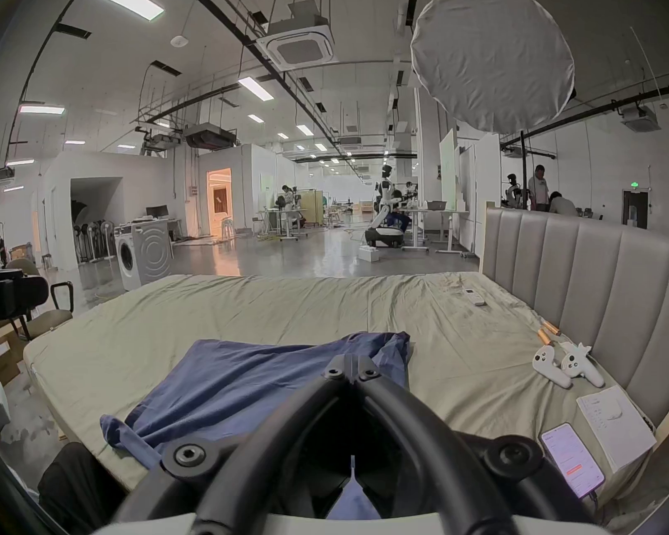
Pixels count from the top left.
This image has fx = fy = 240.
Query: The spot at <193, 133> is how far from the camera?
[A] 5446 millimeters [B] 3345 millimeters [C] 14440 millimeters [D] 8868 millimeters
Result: A
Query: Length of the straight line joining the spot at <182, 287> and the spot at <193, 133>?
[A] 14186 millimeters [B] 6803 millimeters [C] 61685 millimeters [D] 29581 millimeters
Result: B
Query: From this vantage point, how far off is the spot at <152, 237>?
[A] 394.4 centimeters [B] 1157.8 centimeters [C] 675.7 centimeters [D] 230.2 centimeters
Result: D
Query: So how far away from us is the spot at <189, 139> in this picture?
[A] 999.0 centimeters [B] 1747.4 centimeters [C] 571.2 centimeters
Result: C
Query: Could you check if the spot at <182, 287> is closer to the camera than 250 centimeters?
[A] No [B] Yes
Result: B
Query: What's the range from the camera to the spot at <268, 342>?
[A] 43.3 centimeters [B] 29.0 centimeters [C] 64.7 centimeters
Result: C
